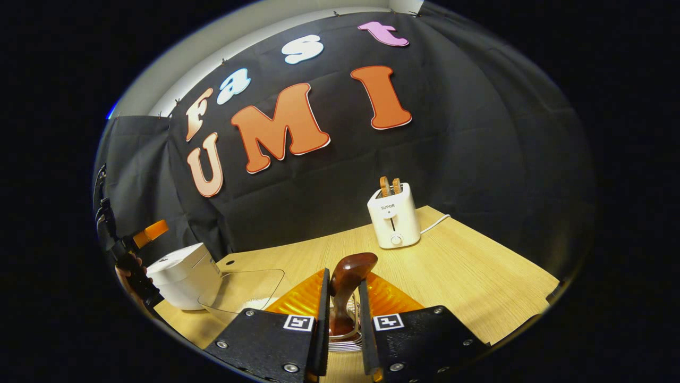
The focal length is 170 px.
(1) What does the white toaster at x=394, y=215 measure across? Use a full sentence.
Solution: The span of the white toaster at x=394, y=215 from edge to edge is 11.6cm.
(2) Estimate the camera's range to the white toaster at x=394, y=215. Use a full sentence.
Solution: The estimated depth of the white toaster at x=394, y=215 from the camera is 39.9cm.
